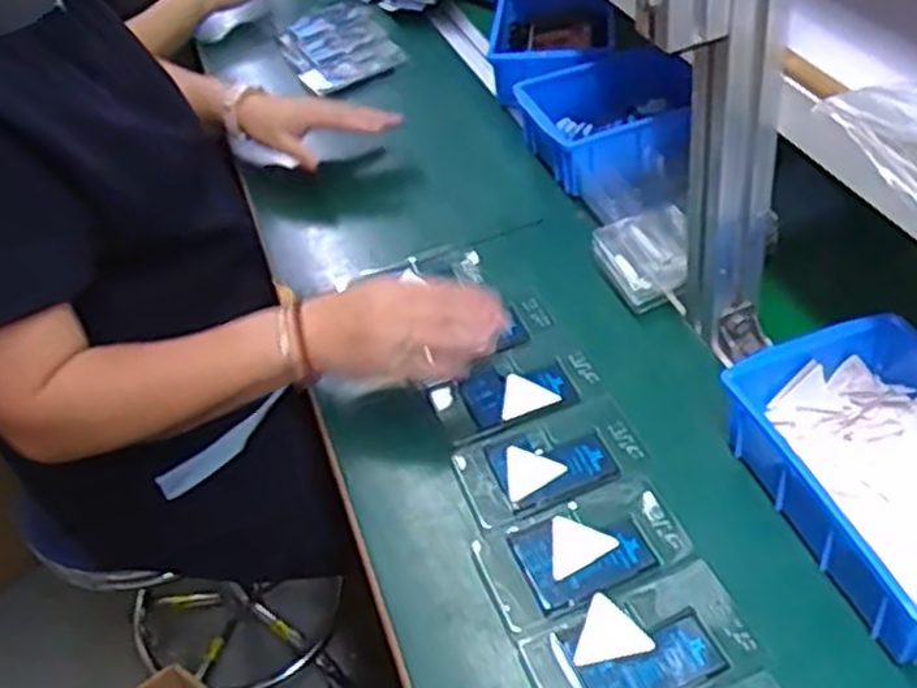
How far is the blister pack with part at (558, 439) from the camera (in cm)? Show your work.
Opposite edges: (465, 495), (629, 427)
True size ≈ 12.5 cm
Size in the image = √((629 - 465)² + (495 - 427)²) = 178 px
Focal length ≈ 890 px
Depth = focal length · true size / size in the image = 890 · 12.5 / 178 = 62.5 cm
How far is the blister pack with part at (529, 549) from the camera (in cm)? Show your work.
Opposite edges: (488, 592), (664, 507)
True size ≈ 12.6 cm
Size in the image = √((664 - 488)² + (592 - 507)²) = 195 px
Depth = focal length · true size / size in the image = 890 · 12.6 / 195 = 57.5 cm
